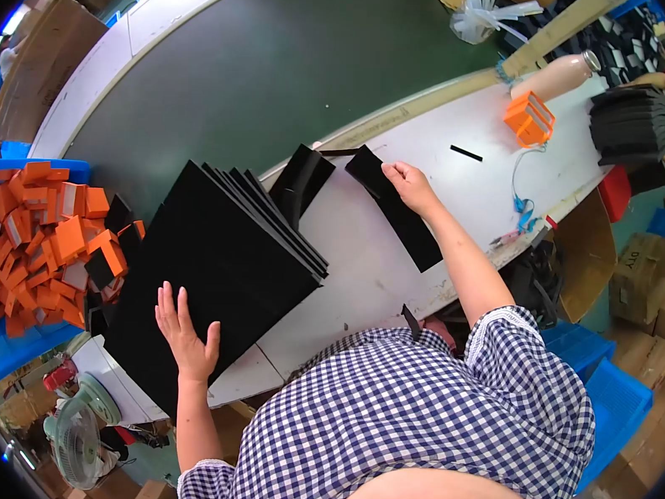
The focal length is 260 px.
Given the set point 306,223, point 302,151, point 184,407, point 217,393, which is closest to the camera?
point 184,407

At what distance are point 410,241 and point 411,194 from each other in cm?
8.6

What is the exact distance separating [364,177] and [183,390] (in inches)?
19.40

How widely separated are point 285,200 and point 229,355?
31.6 cm

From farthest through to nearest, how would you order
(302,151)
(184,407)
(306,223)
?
(306,223), (302,151), (184,407)

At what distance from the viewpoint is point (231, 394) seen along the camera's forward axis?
594 mm

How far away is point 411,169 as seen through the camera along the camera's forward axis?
433mm

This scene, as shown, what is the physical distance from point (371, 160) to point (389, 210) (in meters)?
0.098

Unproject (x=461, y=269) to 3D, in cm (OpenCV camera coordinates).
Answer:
(19.9, 3.2, 36.6)

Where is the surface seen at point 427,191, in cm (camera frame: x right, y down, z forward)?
(16.1, -9.9, 41.3)

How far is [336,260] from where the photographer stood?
52.7 cm

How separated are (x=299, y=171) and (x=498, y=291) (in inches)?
15.93

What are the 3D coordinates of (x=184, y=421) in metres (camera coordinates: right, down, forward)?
(-0.247, 0.285, 0.303)

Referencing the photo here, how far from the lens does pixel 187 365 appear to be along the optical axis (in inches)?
13.46

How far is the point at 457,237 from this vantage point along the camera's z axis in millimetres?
374

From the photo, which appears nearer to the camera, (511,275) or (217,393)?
(511,275)

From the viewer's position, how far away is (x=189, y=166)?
33.3 centimetres

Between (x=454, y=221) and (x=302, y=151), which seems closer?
(x=454, y=221)

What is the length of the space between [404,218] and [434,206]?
0.219ft

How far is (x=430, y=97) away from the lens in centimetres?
47.0

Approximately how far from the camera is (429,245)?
0.444 metres

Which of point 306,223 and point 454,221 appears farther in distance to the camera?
point 306,223

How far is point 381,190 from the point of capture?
0.458 metres
